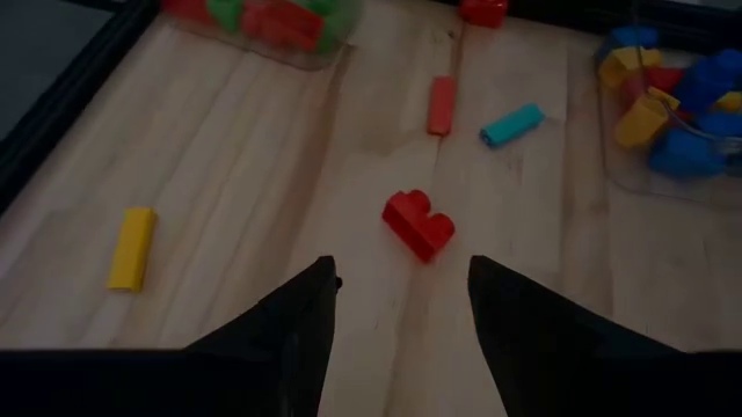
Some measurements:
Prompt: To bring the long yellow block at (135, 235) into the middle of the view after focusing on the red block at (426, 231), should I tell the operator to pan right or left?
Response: left

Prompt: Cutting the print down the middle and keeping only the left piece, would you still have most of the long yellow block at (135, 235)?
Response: yes

